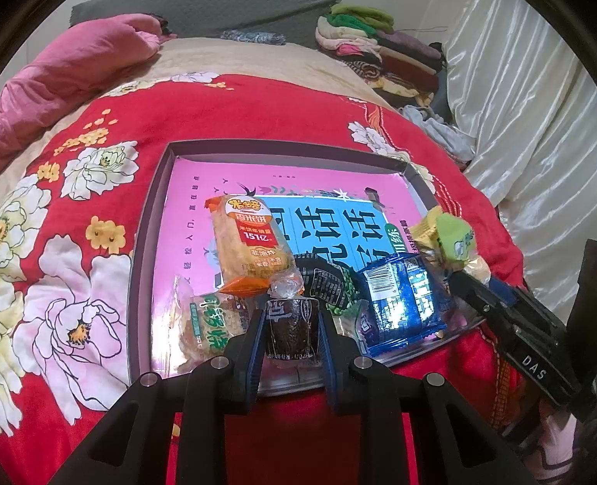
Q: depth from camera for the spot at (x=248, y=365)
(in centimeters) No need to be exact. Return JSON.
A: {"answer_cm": 7}
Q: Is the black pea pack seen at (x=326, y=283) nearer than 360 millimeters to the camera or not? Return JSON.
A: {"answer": true}
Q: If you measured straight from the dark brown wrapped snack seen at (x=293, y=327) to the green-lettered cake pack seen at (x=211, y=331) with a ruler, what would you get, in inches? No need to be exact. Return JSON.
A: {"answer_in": 2}
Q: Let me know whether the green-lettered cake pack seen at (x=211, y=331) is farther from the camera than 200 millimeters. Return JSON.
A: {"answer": false}
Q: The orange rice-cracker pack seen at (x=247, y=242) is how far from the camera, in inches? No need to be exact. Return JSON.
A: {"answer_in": 6}
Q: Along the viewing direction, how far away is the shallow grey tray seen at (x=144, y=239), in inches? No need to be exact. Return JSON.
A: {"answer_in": 6}
